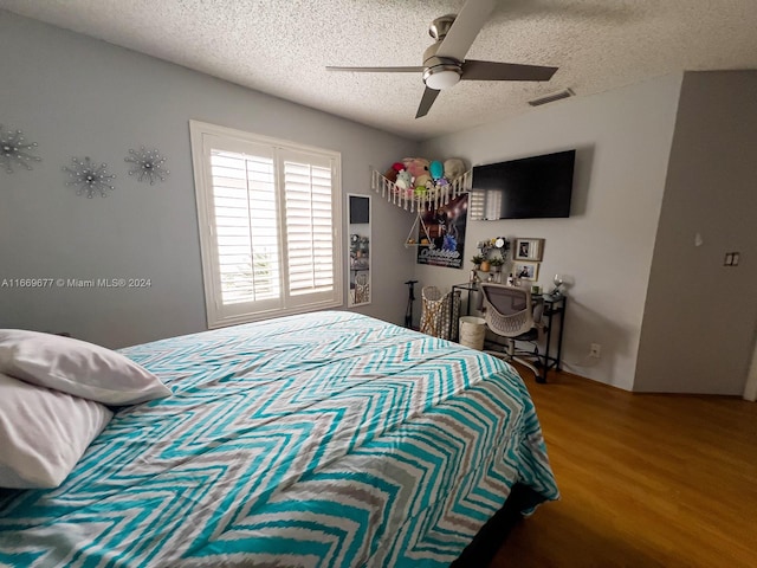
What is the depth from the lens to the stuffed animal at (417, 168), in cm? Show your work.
Opposite edges: (401, 160), (430, 160)
Real size across the line of sight ≈ 32.9 cm
Size in the image = 430 - 401 = 29 px
Focal length ≈ 300 px
Depth = focal length × real size / size in the image = 300 × 32.9 / 29 = 340.3 cm
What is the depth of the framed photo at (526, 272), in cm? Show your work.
Opposite edges: (512, 269), (539, 269)
Real size across the line of sight ≈ 27.1 cm
Size in the image = 539 - 512 = 27 px
Depth = focal length × real size / size in the image = 300 × 27.1 / 27 = 301.1 cm
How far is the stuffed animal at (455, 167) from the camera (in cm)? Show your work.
Opposite edges: (453, 157), (453, 180)
Real size across the line of sight ≈ 25.9 cm
Size in the image = 180 - 157 = 23 px
Depth = focal length × real size / size in the image = 300 × 25.9 / 23 = 337.8 cm
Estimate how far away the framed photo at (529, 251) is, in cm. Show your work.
Opposite edges: (513, 250), (543, 250)
Real size across the line of sight ≈ 29.8 cm
Size in the image = 543 - 513 = 30 px
Depth = focal length × real size / size in the image = 300 × 29.8 / 30 = 298.0 cm
